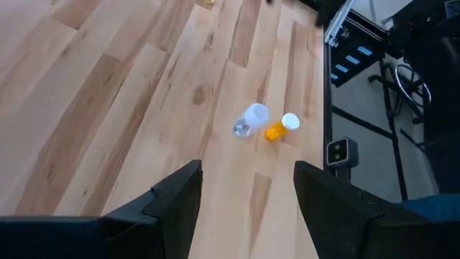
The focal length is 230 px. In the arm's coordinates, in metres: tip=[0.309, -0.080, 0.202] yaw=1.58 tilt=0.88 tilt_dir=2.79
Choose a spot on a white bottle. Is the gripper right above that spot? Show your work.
White bottle: pixel (253, 119)
Where the gripper would land: (171, 217)
Offset right in the image ≈ 0.091 m
Offset up in the image ≈ 0.131 m
Image right, in the arm's axes = (cos(yaw), sin(yaw)) = (cos(1.58), sin(1.58)) = (-0.009, 1.000)
Image up, in the arm's axes = (-sin(yaw), cos(yaw)) = (-1.000, -0.009)
Move = offset right * image right + offset up * image up = 0.091 * (-0.009, 1.000) + 0.131 * (-1.000, -0.009) = (-0.132, 0.090) m
Goal = tip + move = (0.309, -0.080) + (-0.132, 0.090) = (0.177, 0.010) m
Length of the move = sqrt((-0.132)^2 + 0.090^2) = 0.160 m
Lined up (within 0.02 m)? 0.160 >= 0.02, so no
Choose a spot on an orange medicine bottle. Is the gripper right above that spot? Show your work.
Orange medicine bottle: pixel (288, 124)
Where the gripper would land: (171, 217)
Offset right in the image ≈ 0.147 m
Offset up in the image ≈ 0.131 m
Image right, in the arm's axes = (cos(yaw), sin(yaw)) = (cos(1.58), sin(1.58)) = (-0.009, 1.000)
Image up, in the arm's axes = (-sin(yaw), cos(yaw)) = (-1.000, -0.009)
Move = offset right * image right + offset up * image up = 0.147 * (-0.009, 1.000) + 0.131 * (-1.000, -0.009) = (-0.132, 0.146) m
Goal = tip + move = (0.309, -0.080) + (-0.132, 0.146) = (0.177, 0.066) m
Length of the move = sqrt((-0.132)^2 + 0.146^2) = 0.197 m
Lined up (within 0.02 m)? 0.197 >= 0.02, so no
